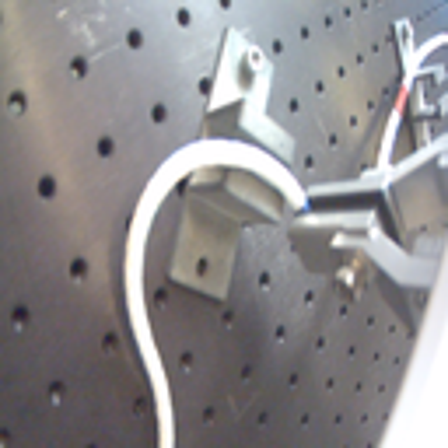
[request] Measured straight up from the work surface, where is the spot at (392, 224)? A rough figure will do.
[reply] 73 millimeters
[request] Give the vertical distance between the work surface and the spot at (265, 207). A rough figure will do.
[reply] 29 millimeters
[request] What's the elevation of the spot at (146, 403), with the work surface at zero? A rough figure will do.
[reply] 0 millimeters
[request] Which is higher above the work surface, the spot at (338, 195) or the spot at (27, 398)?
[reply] The spot at (338, 195)
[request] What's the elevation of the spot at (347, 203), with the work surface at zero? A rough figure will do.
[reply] 58 millimeters
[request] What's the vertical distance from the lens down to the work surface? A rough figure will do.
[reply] 131 millimeters
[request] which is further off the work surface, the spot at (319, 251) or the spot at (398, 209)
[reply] The spot at (398, 209)
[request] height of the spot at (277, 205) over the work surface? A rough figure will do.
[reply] 29 millimeters
